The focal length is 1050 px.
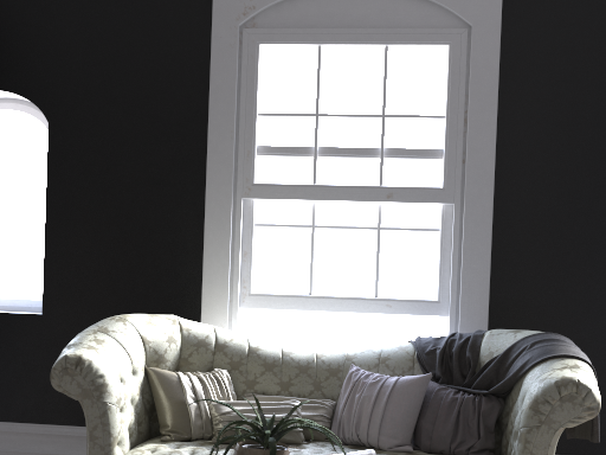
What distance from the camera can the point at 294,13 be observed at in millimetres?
6966

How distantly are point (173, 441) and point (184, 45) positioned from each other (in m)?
2.78

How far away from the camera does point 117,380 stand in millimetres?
5486

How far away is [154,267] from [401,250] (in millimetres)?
1651

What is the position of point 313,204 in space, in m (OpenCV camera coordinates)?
(0.06, -0.15, 6.93)

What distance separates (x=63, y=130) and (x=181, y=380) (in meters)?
2.18

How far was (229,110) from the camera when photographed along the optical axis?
6915mm

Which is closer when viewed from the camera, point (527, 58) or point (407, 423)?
point (407, 423)

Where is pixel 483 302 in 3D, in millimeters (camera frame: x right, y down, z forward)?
(1136, 479, 6704)

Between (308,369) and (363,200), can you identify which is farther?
(363,200)

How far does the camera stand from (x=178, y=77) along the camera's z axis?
7100 mm

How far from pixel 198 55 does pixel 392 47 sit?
1284mm

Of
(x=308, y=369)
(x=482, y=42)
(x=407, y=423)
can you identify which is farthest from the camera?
(x=482, y=42)

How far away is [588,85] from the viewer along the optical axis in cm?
688

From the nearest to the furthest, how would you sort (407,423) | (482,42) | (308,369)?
1. (407,423)
2. (308,369)
3. (482,42)

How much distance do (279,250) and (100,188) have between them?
1303mm

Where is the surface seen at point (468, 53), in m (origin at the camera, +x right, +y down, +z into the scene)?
(1.04, -1.09, 6.86)

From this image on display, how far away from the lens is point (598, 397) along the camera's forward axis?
16.8 ft

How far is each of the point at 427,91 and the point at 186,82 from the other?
1594 millimetres

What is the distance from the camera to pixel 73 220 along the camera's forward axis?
7100mm

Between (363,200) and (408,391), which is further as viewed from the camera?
(363,200)

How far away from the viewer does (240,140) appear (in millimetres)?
6926

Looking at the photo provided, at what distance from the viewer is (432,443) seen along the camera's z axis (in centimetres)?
571
